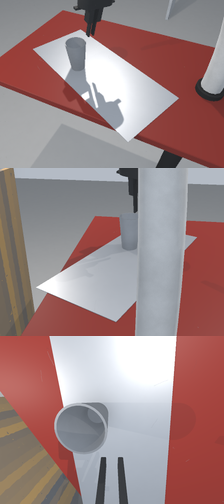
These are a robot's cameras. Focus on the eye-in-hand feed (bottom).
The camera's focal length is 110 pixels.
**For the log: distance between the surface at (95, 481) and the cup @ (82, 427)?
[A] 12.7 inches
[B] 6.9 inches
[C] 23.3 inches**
[B]

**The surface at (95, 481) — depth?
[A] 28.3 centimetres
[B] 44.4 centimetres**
[A]

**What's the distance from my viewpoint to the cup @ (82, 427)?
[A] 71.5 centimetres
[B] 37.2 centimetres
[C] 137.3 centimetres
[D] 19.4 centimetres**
[D]

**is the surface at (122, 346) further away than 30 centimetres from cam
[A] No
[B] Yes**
[A]

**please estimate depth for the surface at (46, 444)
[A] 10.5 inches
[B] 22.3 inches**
[A]

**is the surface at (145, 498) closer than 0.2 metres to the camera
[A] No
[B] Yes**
[A]

